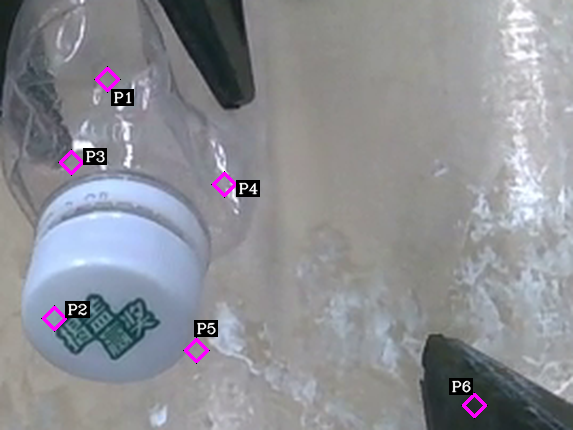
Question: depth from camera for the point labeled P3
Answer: The camera is separated from the point labeled P3 by 154 mm.

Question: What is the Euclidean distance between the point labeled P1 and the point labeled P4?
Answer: The vector from the point labeled P1 to the point labeled P4 has a length of 33 mm.

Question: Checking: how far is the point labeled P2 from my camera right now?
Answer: From the look of it, the point labeled P2 is 134 mm from the camera.

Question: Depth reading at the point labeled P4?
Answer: In this image, the depth of the point labeled P4 is roughly 175 mm.

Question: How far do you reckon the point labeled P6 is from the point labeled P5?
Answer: In the real scene, the point labeled P6 and the point labeled P5 are separated by 253 mm, point to point.

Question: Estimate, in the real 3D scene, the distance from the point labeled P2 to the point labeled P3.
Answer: The real-world distance between the point labeled P2 and the point labeled P3 is approximately 34 mm.

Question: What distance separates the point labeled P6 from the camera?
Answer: The camera sees the point labeled P6 at a depth of 124 mm.

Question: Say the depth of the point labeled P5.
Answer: Looking through the camera, the point labeled P5 is about 367 mm away.

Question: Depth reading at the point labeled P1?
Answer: The z-distance from the camera to the point labeled P1 is 158 mm.

